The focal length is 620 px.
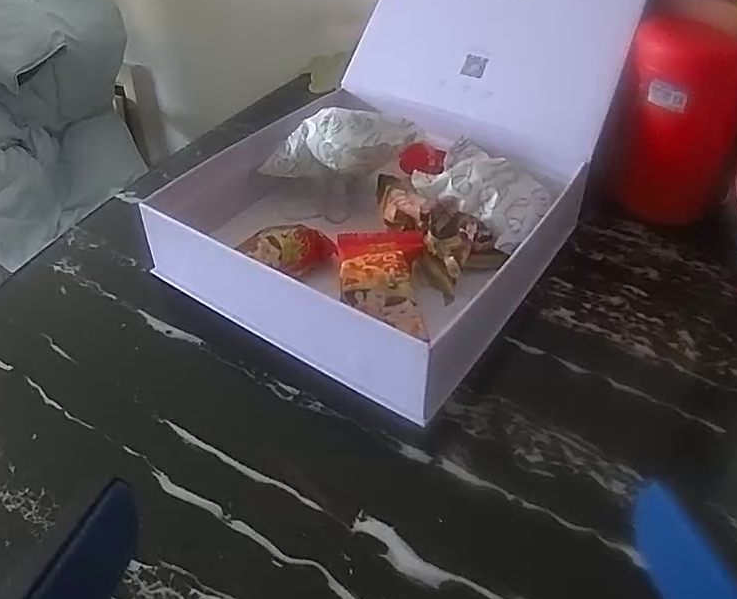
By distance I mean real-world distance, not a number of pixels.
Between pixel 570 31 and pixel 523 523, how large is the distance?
357 mm

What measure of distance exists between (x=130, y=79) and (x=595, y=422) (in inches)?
39.35

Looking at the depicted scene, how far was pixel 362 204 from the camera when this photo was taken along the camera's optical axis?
18.15 inches

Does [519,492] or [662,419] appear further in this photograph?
[662,419]

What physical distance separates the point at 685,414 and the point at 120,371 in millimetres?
335

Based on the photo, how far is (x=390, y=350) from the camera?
0.989 ft

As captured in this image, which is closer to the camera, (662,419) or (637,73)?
(662,419)

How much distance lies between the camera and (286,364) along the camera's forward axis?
1.159 ft

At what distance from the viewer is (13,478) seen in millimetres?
289

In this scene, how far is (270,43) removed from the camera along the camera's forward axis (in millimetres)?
821

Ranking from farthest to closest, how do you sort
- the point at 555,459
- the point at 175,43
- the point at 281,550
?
the point at 175,43
the point at 555,459
the point at 281,550

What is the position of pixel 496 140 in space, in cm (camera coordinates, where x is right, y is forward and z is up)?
(9.7, 44.9, 12.1)

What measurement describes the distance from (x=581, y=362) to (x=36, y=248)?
2.450ft

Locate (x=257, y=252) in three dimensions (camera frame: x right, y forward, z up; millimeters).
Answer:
(-70, 381, 29)

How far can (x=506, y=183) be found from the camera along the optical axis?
40.5cm

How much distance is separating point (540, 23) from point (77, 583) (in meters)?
0.475

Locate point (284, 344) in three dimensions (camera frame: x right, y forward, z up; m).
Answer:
(-0.049, 0.359, -0.026)

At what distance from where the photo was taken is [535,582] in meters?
0.252

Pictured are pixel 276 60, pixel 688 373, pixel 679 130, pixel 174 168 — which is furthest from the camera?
pixel 276 60

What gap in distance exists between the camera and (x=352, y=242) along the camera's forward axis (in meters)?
0.379

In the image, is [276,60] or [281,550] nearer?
[281,550]

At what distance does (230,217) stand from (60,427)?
0.205 metres

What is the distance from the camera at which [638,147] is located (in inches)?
16.84
